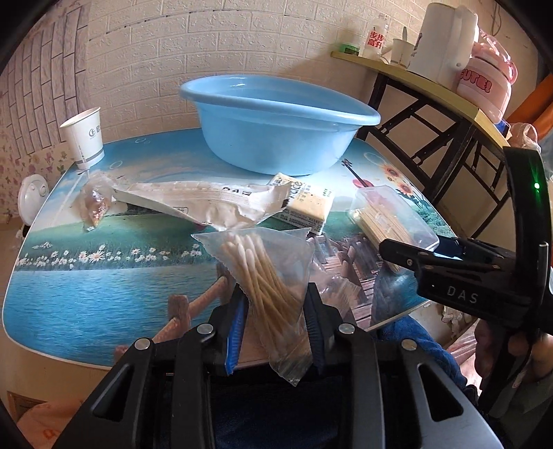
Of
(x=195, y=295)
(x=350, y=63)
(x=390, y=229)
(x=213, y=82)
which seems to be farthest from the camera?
(x=350, y=63)

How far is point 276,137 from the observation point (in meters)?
0.181

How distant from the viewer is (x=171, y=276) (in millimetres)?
138

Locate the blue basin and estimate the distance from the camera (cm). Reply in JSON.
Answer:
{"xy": [277, 128], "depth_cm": 17.0}

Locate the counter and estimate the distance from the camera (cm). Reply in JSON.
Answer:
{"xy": [104, 270], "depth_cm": 12.8}

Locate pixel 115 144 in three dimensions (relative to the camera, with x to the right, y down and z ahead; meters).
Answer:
(-0.279, -0.157, 0.268)

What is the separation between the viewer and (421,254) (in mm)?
125

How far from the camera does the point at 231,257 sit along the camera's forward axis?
0.382ft

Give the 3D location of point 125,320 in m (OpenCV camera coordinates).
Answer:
(-0.101, 0.058, 0.108)

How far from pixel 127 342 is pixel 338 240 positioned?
0.610 ft

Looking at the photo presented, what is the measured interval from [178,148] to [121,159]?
0.300 ft

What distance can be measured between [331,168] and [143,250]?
24.9cm

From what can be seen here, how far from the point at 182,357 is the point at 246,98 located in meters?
0.167

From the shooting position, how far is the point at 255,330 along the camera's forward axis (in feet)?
0.403

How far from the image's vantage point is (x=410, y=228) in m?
0.178

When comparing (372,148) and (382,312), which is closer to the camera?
(382,312)

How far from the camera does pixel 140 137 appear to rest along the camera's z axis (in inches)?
11.25

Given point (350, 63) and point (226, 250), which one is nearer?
point (226, 250)

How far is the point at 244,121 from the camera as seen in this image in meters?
0.169
